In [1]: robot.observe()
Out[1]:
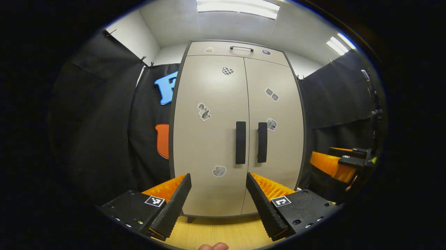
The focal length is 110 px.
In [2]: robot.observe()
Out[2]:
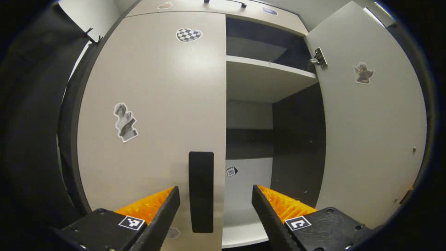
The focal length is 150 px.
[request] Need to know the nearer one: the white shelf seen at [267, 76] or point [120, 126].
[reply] point [120, 126]
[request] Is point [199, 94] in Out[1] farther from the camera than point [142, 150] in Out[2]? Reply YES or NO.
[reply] YES
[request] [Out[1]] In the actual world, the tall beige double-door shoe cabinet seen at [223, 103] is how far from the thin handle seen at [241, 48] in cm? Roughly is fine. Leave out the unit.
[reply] 36
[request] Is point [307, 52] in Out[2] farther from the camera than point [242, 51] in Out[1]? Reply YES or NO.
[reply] NO
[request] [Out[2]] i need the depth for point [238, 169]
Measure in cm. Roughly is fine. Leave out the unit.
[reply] 52
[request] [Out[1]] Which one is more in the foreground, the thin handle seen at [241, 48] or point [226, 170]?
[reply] point [226, 170]
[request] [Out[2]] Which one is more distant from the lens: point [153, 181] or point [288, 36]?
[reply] point [288, 36]
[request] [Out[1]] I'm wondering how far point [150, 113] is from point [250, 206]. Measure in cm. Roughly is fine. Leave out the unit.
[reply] 93
